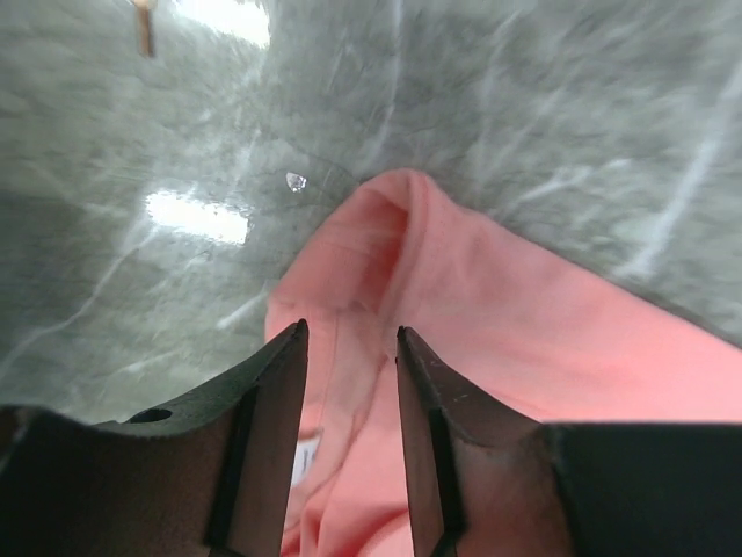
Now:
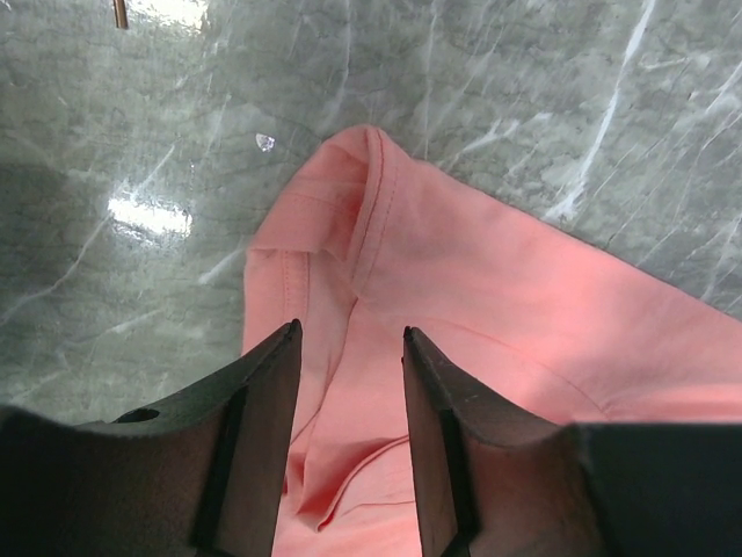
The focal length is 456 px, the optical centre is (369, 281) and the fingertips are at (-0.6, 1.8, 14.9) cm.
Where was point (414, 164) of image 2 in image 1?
[462, 213]
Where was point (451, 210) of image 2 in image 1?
[501, 264]
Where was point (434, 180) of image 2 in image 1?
[484, 231]
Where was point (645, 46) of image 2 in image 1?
out of view
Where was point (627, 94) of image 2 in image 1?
[728, 140]
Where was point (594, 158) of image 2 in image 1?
[676, 212]
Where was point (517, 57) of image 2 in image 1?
[593, 95]
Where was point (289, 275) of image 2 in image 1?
[314, 325]
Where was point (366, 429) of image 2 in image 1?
[389, 492]
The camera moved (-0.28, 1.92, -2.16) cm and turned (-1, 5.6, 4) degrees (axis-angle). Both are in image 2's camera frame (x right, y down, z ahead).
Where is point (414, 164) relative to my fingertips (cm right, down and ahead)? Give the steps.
Same point in image 1: (462, 213)
Lens distortion: small
With the camera's turn undone = (462, 213) rotated by (1, -5.6, -4) degrees = (411, 201)
Parallax in y = 201 - 164 = 37 px
Pixels from centre = 201 - 281 = -80 px
Depth = (focal length * move down - pixels from centre * move ahead) / parallax = (456 * 1.92 - (-80) * (-2.16)) / 37 = (875.52 - 172.8) / 37 = 702.72 / 37 = 19.0 cm
Right of the camera = (x - centre x) * depth / focal length = (414 - 369) * 19.0 / 456 = 1.9 cm
Down from the camera = (y - centre y) * depth / focal length = (164 - 281) * 19.0 / 456 = -4.9 cm
Offset = (right, down, depth) - fingertips = (1.9, -4.9, 19.0) - (-0.6, 1.8, 14.9) = (2.5, -6.7, 4.1) cm
If I closed now, would that point be between the fingertips? no
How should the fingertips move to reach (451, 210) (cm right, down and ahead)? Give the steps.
Same point in image 1: (501, 264)
Lens distortion: small
With the camera's turn undone = (501, 264) rotated by (1, -5.6, -4) degrees = (452, 249)
Parallax in y = 249 - 210 = 39 px
Pixels from centre = 249 - 281 = -32 px
Depth = (focal length * move down - pixels from centre * move ahead) / parallax = (456 * 1.92 - (-32) * (-2.16)) / 39 = (875.52 - 69.12) / 39 = 806.4 / 39 = 20.7 cm
Right of the camera = (x - centre x) * depth / focal length = (451 - 369) * 20.7 / 456 = 3.7 cm
Down from the camera = (y - centre y) * depth / focal length = (210 - 281) * 20.7 / 456 = -3.2 cm
Offset = (right, down, depth) - fingertips = (3.7, -3.2, 20.7) - (-0.6, 1.8, 14.9) = (4.3, -5.0, 5.8) cm
If I closed now, would that point be between the fingertips? no
